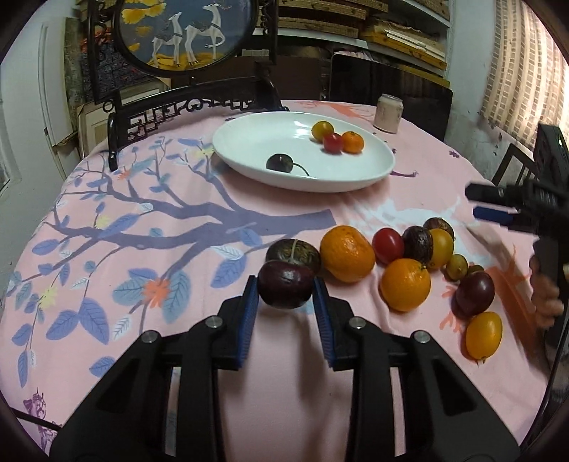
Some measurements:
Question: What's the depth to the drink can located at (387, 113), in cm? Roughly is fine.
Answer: approx. 42 cm

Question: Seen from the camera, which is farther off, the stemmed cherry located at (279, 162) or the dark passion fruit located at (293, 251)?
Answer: the stemmed cherry

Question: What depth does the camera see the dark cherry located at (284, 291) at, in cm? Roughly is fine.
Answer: approx. 11 cm

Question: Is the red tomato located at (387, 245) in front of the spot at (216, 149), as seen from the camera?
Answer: yes

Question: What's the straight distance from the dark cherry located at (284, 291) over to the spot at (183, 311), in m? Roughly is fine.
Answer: approx. 0.08 m

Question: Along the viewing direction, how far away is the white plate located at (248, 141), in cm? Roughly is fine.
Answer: approx. 32 cm

